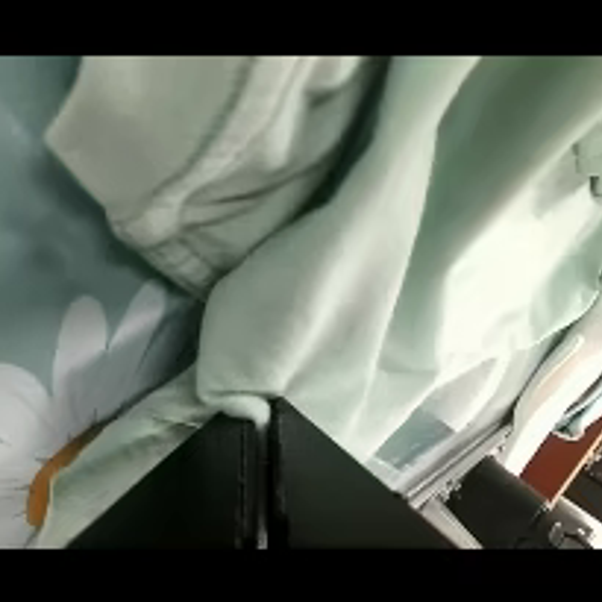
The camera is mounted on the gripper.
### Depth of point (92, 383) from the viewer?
173 millimetres

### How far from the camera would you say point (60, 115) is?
121 millimetres

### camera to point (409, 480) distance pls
558 millimetres

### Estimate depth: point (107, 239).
148 millimetres

